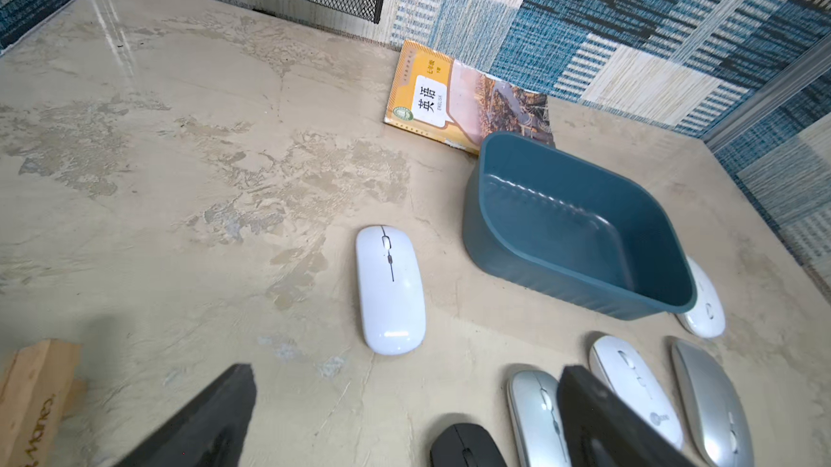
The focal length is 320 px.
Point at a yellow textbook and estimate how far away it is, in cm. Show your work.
Pixel: (451, 104)
Edge pixels: (393, 80), (552, 136)
Size in pixels = √((552 - 393)² + (136 - 80)²) = 169 px
Real size ≈ 25.6 cm
Depth = focal length × real size / size in pixels = 320 × 25.6 / 169 = 48.5 cm
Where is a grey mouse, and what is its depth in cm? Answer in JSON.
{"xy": [716, 416], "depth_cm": 30.9}
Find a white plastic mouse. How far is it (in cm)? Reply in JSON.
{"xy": [703, 320], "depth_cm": 37.2}
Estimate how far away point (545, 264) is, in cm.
28.6
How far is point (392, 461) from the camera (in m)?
0.224
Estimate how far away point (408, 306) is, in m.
0.265
